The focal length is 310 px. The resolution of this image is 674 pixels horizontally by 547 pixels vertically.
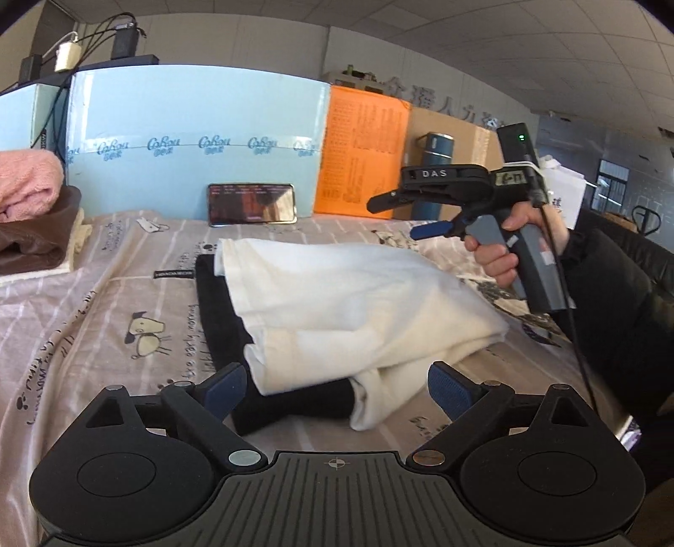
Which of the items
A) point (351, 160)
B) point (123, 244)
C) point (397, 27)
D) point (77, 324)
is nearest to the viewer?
point (77, 324)

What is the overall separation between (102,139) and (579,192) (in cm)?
115.8

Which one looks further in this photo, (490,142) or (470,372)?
(490,142)

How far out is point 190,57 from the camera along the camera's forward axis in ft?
8.893

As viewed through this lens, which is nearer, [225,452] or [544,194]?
[225,452]

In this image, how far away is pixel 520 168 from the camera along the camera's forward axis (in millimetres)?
226

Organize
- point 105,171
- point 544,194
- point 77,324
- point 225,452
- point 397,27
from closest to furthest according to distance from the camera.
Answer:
1. point 225,452
2. point 77,324
3. point 544,194
4. point 105,171
5. point 397,27

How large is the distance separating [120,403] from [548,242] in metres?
0.309

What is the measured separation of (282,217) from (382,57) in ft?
14.276

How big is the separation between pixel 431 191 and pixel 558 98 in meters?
5.410

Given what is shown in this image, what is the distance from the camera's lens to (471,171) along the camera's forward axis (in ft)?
0.774

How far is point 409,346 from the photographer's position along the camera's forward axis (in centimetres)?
18.5

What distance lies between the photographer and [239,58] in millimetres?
2960

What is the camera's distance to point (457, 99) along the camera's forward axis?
412.5 centimetres

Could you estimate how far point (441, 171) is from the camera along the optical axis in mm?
239

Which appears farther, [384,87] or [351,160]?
[384,87]

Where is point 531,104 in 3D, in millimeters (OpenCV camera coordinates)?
(3530, -3371, 4208)

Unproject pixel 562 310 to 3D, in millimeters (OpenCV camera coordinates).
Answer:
(196, 19, 224)

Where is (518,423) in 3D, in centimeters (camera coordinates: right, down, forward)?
(5.6, 4.2, 8.0)

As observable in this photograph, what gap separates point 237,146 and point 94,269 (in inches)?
11.95

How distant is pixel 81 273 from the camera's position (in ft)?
0.812

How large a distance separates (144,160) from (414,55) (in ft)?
15.658

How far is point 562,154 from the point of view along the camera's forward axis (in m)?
4.531
